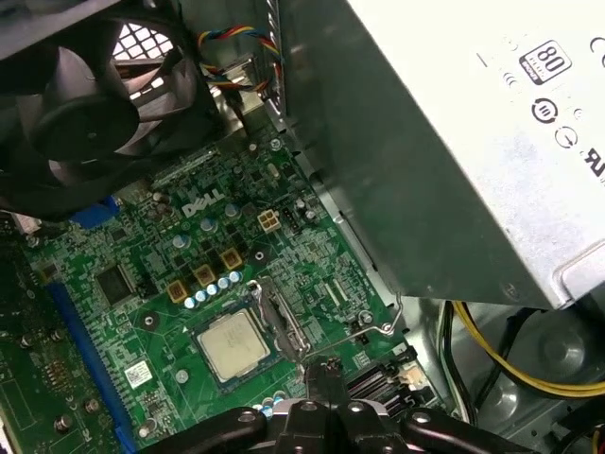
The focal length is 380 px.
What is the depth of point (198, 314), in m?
0.222
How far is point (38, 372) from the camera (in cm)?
17.1
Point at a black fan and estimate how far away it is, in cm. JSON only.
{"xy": [77, 139], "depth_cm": 13.4}
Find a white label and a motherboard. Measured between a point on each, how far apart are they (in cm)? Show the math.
White label: pixel (137, 374), depth ≈ 21.7 cm
Motherboard: pixel (196, 300), depth ≈ 22.0 cm
Offset in the image plane ≈ 5.4 cm
Depth offset = 22.0 - 21.7 = 0.3 cm
Distance = sqrt(offset in the image plane^2 + depth offset^2) = sqrt(5.4^2 + 0.3^2) = 5.4 cm
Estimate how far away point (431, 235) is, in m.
0.129
